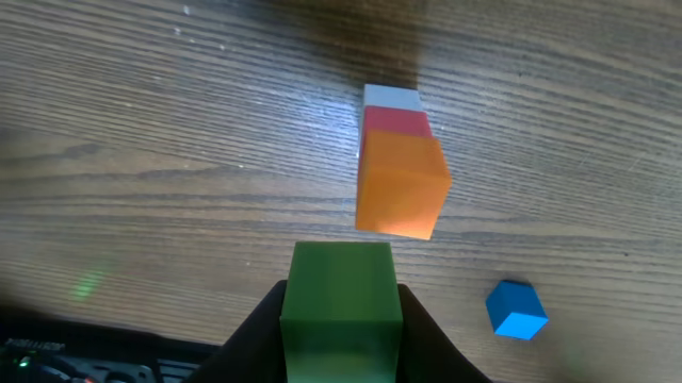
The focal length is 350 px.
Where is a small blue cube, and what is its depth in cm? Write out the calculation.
Location: (517, 314)
Edge pixels: (501, 281), (528, 339)
Size in the image = √((528 − 501)² + (339 − 281)²) = 64 px
True size ≈ 4.3 cm
Depth = focal length × true size / size in the image = 350 × 4.3 / 64 = 23.5 cm
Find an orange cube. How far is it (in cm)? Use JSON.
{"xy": [403, 175], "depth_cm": 10.8}
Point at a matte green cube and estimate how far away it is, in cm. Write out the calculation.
Location: (342, 314)
Edge pixels: (281, 312), (401, 312)
Size in the image = 401 − 281 = 120 px
True size ≈ 2.8 cm
Depth = focal length × true size / size in the image = 350 × 2.8 / 120 = 8.2 cm
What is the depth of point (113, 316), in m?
0.30
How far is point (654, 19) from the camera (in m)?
0.14
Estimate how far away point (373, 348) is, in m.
0.08
